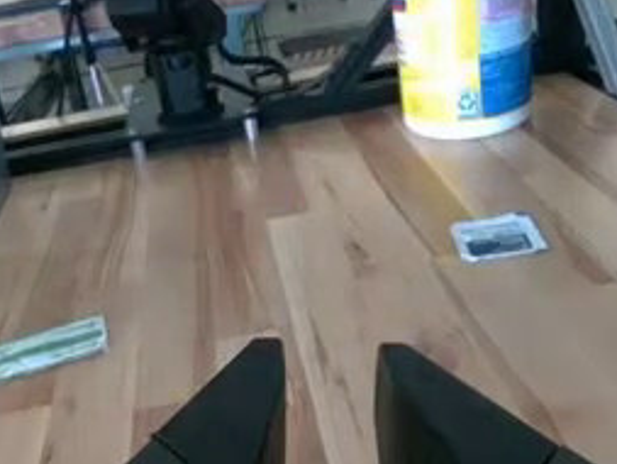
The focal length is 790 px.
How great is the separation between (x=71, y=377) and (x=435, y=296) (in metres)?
0.21

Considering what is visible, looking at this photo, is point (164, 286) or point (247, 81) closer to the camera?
point (164, 286)

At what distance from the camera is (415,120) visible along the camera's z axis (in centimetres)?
66.9

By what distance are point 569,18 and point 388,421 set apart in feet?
2.30

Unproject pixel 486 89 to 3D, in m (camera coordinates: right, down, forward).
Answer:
(0.139, -0.112, 0.631)

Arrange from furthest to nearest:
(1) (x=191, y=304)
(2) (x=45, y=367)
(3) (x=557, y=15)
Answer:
(3) (x=557, y=15)
(1) (x=191, y=304)
(2) (x=45, y=367)

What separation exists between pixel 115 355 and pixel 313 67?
1.481 feet

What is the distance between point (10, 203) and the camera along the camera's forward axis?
2.223ft

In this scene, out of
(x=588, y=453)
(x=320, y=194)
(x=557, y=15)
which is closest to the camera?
(x=588, y=453)

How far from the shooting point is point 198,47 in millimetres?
714

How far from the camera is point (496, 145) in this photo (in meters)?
0.63

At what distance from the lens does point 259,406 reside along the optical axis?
0.08 meters

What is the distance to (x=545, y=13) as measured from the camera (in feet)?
2.40

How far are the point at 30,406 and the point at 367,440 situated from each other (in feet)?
0.59

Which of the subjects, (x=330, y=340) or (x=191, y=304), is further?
(x=191, y=304)

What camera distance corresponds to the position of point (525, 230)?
498 mm

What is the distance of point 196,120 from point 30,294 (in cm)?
27.3

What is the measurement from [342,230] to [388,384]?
0.44 m

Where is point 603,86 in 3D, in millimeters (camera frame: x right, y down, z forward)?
(260, -128, 713)

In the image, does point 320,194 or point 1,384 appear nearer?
point 1,384

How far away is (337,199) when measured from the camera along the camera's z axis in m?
0.58

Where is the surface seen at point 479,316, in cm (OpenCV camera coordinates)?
(9.0, 4.5, 42.2)

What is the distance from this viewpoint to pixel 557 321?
0.41m
